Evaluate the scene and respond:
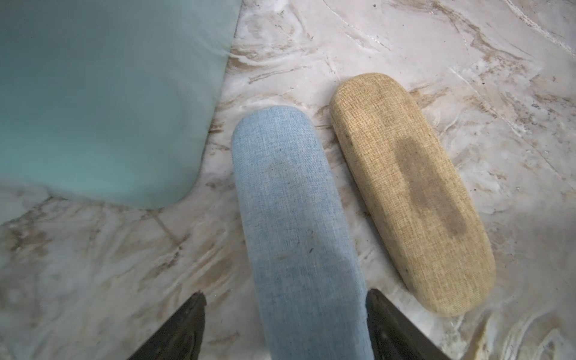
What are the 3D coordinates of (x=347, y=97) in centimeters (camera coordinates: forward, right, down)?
(14.0, 4.4, -5.9)

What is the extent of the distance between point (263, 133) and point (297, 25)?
13.1cm

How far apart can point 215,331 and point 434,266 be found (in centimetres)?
13.3

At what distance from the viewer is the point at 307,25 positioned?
191mm

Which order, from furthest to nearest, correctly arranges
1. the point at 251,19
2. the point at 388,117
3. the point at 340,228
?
the point at 251,19, the point at 388,117, the point at 340,228

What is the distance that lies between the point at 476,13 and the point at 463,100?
0.379ft

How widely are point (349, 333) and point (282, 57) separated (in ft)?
0.63

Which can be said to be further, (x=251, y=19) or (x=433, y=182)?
(x=251, y=19)

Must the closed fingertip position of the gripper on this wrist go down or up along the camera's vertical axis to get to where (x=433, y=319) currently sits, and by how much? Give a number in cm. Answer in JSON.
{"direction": "down", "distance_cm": 3.4}

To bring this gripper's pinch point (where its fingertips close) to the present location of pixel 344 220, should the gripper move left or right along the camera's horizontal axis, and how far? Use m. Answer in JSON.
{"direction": "right", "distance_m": 0.034}

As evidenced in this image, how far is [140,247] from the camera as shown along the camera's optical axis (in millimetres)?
129

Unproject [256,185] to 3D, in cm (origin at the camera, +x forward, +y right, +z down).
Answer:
(11.6, -1.6, -0.1)

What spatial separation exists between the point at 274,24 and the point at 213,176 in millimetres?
146

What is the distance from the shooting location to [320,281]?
3.90 inches

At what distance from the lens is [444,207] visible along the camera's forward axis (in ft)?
0.41

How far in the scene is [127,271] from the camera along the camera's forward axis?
12.5cm

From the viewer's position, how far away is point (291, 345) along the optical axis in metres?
0.09

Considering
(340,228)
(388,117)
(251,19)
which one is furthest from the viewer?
(251,19)

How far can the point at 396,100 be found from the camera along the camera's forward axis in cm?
14.1

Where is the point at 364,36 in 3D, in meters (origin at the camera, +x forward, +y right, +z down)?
(0.195, 0.078, -0.136)

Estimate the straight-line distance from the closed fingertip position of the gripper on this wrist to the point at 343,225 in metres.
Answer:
0.05

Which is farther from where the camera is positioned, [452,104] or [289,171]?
[452,104]

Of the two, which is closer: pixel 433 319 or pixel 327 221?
pixel 327 221

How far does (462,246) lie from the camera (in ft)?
0.39

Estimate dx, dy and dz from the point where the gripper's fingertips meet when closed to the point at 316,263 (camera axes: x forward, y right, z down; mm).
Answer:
(6, 16, -15)

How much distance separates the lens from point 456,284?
0.375 ft

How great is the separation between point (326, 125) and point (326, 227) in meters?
0.09
